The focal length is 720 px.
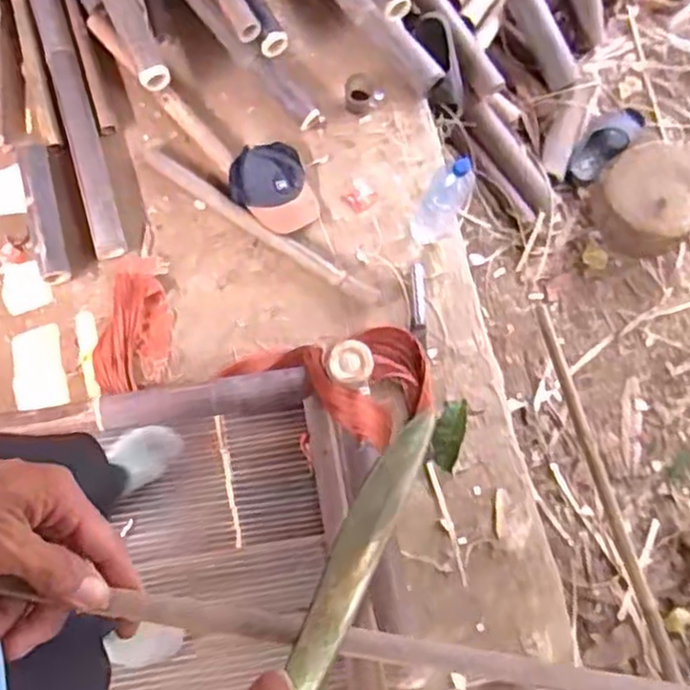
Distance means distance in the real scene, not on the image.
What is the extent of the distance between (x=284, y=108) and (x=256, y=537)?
1.038 meters

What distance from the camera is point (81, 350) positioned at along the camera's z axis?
158.7 centimetres

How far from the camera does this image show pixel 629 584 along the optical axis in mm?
1805

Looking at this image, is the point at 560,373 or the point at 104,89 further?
the point at 560,373

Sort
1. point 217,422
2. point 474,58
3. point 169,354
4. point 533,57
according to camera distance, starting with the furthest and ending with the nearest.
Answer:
1. point 533,57
2. point 474,58
3. point 169,354
4. point 217,422

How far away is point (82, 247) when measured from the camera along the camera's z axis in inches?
63.38

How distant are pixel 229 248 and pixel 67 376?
18.91 inches

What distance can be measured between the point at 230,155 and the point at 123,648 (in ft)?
3.735

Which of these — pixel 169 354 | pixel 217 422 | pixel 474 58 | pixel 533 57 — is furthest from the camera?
pixel 533 57

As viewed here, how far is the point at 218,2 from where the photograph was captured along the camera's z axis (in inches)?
65.36

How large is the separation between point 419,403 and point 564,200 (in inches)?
28.93

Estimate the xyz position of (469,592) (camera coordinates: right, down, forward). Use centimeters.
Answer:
(24.1, 51.1, 154.5)

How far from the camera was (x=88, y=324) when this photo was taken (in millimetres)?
1590

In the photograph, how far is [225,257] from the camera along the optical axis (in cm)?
165.8

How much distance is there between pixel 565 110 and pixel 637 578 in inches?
46.59

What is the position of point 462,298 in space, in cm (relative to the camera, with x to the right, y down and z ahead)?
(25.2, -10.8, 170.0)

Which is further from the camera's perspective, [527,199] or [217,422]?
[527,199]

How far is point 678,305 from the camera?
196.8 cm

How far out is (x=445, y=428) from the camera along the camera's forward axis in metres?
1.625

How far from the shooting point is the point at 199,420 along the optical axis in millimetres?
1258

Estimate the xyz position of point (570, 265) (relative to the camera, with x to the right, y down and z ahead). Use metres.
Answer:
(0.563, -0.207, 1.975)

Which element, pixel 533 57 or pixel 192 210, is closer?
pixel 192 210

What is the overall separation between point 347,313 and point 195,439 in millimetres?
550
